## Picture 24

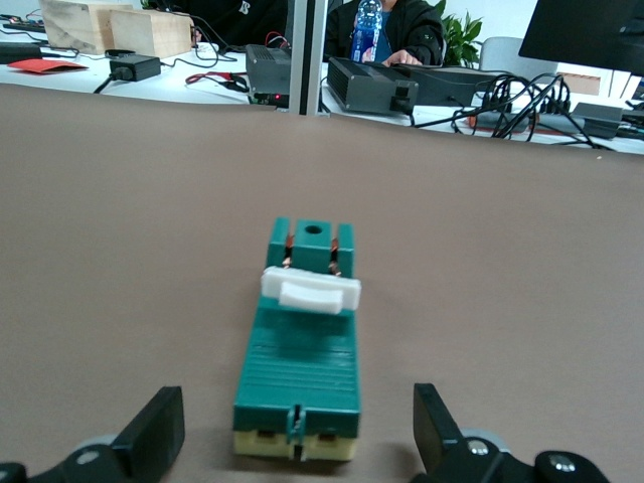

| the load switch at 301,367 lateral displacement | Right by 0.2cm |
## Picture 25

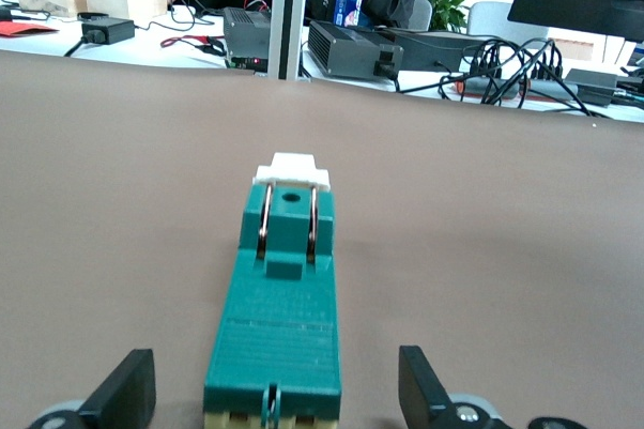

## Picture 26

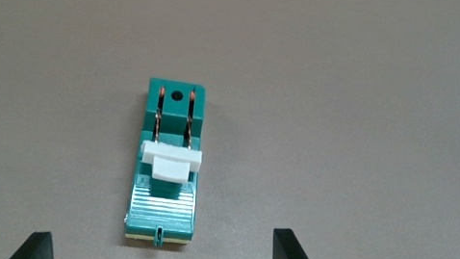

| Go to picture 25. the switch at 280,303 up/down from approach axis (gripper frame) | Up by 2.5cm |
